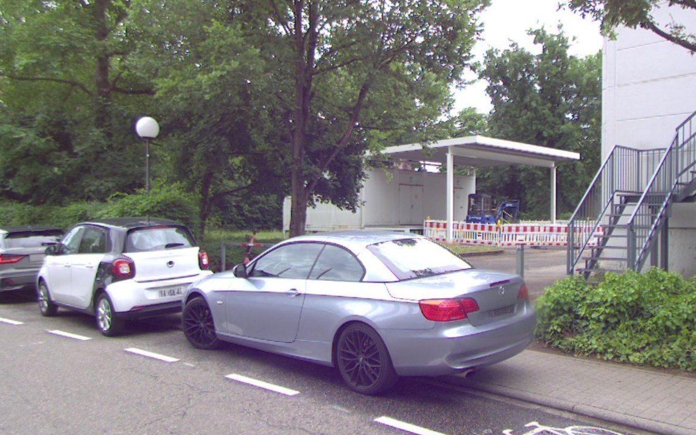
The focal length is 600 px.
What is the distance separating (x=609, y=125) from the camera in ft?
43.2

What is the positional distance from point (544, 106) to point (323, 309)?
3879cm

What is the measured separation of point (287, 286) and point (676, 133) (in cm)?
981

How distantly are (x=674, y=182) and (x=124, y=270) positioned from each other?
1061cm

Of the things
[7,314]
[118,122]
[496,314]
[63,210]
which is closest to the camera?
[496,314]

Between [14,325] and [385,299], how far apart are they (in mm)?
6235

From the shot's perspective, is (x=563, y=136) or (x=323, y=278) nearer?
(x=323, y=278)

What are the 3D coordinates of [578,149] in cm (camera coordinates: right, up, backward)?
(1552, 436, -3989)

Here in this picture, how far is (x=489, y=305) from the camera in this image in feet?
17.4

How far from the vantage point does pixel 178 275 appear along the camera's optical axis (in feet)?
28.1

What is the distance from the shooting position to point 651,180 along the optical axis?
12.5 m

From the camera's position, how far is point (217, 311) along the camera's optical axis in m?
6.89

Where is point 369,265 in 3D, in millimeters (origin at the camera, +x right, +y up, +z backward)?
(200, -430, -5513)

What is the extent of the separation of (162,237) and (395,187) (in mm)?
25288

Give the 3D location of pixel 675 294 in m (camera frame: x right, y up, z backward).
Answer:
(4.30, -0.97, -7.73)

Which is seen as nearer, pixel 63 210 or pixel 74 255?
pixel 74 255

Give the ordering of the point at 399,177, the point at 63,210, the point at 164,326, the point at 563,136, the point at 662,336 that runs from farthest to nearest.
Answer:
the point at 563,136
the point at 399,177
the point at 63,210
the point at 164,326
the point at 662,336

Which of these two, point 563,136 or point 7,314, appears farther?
point 563,136

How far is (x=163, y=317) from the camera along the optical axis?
8899mm

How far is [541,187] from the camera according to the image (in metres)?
39.4

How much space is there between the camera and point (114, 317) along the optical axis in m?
8.05

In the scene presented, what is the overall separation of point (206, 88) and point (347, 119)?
5.16 meters

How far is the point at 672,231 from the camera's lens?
12.3m
